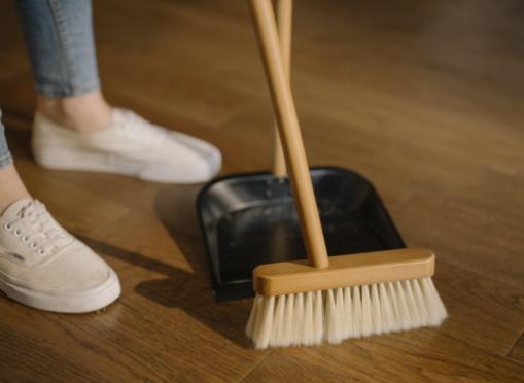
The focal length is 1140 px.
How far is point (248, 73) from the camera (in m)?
1.933
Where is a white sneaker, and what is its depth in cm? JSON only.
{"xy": [127, 149], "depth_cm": 161.2}
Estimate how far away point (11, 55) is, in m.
1.999
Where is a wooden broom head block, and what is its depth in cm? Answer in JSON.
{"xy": [344, 271], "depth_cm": 125.3}
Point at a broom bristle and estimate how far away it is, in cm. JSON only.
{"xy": [345, 313], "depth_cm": 128.5}
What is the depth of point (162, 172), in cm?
161.3
